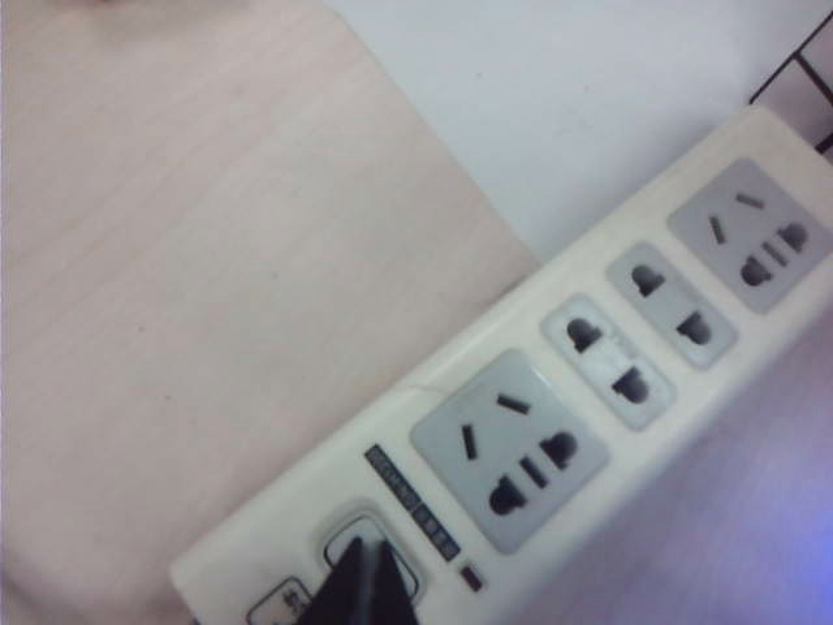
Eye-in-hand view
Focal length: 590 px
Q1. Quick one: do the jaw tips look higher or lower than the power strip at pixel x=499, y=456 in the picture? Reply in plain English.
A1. In the picture, the jaw tips appear lower than the power strip at pixel x=499, y=456.

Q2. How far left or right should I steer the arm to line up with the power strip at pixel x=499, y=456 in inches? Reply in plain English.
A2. 1.0 inches to the right.

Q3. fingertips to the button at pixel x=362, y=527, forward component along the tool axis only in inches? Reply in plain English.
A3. Approximately 0.9 inches.

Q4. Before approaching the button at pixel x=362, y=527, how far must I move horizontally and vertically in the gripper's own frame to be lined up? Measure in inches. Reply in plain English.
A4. Go 0.2 inches to the left and 0.9 inches down.

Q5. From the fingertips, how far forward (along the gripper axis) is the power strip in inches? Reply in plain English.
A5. Approximately 1.5 inches.

